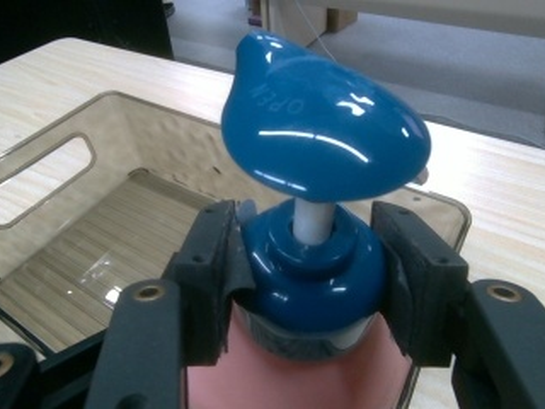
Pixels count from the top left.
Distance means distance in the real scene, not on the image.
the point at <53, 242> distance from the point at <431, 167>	31 centimetres
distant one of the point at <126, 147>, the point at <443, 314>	the point at <126, 147>
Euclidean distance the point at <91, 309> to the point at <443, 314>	23 centimetres
